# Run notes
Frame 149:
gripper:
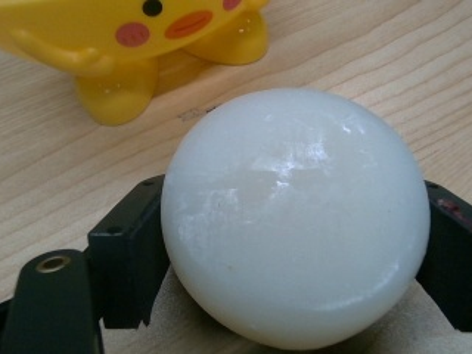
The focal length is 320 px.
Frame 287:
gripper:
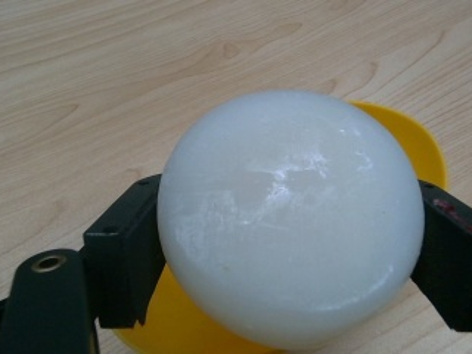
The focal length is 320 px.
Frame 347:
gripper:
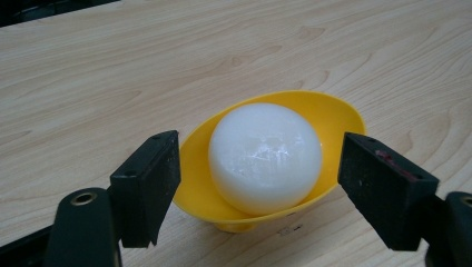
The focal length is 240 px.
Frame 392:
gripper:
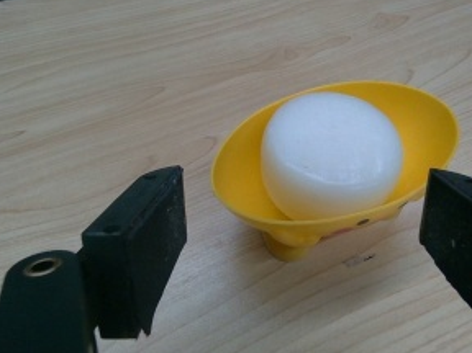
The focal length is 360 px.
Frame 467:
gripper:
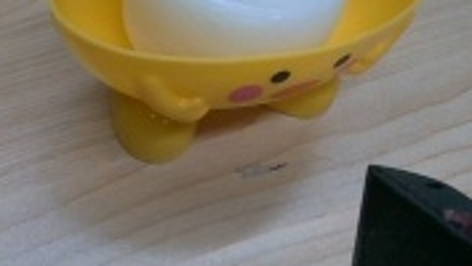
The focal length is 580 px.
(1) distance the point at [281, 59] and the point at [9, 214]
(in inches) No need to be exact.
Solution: 4 inches
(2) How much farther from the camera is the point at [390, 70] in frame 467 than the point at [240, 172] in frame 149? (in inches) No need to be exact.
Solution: 7 inches
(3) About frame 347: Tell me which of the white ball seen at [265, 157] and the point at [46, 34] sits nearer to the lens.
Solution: The white ball seen at [265, 157]
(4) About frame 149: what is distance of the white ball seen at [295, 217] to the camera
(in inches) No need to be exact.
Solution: 3 inches
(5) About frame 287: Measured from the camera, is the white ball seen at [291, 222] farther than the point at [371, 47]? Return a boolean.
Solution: False
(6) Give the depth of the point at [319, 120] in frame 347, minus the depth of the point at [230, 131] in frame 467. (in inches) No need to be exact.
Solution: -2 inches
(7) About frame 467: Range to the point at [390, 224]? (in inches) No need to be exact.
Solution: 4 inches
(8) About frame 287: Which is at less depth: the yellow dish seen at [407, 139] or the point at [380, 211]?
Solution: The point at [380, 211]
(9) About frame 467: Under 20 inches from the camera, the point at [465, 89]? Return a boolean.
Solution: True
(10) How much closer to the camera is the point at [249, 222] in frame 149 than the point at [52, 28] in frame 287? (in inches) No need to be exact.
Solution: 7 inches
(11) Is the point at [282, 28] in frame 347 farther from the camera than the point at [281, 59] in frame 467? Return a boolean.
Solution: True
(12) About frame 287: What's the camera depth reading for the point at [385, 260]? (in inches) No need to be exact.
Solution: 3 inches
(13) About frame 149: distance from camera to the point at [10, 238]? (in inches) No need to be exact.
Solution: 4 inches
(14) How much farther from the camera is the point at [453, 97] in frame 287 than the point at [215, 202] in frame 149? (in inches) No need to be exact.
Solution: 5 inches
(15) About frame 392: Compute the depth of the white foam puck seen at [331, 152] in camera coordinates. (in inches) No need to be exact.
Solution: 6 inches
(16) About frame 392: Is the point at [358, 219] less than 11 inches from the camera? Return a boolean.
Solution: True
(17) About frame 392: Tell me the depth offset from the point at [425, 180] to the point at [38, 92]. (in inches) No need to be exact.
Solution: 5 inches
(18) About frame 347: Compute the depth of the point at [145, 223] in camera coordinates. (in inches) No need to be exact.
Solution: 3 inches
